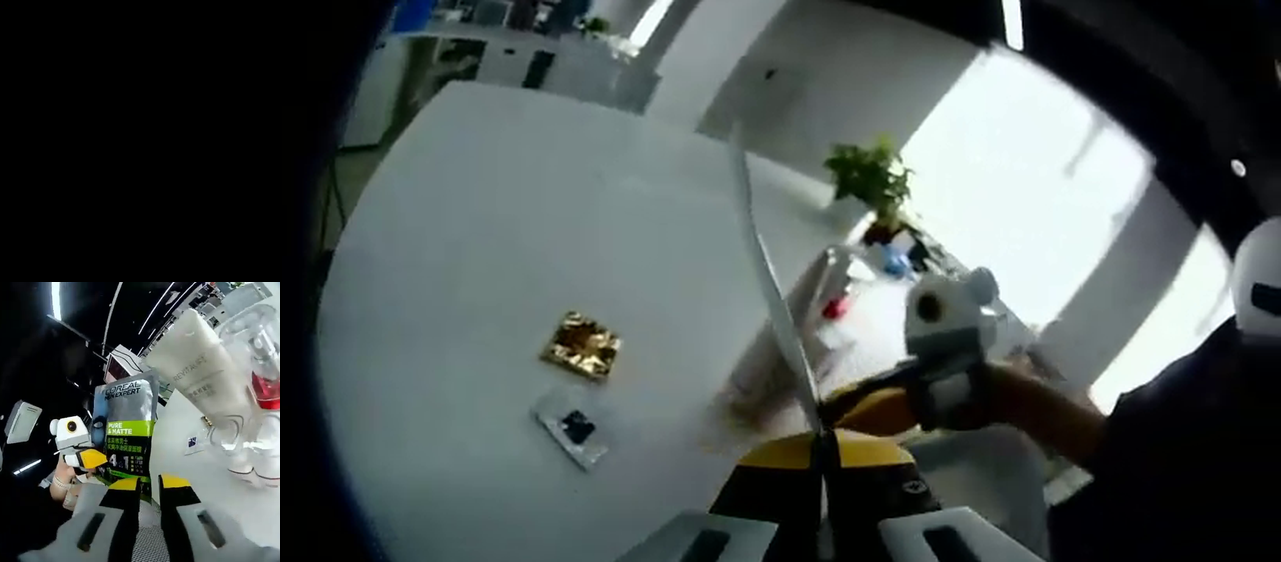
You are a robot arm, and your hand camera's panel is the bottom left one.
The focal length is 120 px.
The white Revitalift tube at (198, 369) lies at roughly 6 cm from the camera.
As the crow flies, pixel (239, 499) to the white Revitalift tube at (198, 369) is 16 cm.
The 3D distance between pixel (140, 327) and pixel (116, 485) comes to 530 cm.
